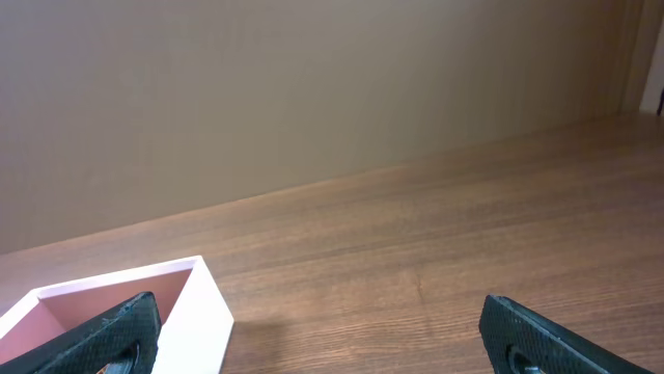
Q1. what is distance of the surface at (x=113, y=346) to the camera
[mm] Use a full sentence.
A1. Looking through the camera, the surface at (x=113, y=346) is about 74 mm away.

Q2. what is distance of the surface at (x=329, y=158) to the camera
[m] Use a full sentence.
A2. Looking through the camera, the surface at (x=329, y=158) is about 0.630 m away.

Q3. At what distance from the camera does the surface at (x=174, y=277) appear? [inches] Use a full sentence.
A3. From the viewpoint of this photo, the surface at (x=174, y=277) is 13.3 in away.

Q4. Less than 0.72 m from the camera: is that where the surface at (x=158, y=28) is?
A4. Yes.

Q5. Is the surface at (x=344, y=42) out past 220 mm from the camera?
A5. Yes.

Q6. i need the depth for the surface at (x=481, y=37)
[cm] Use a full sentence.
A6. The surface at (x=481, y=37) is at a depth of 54.6 cm.

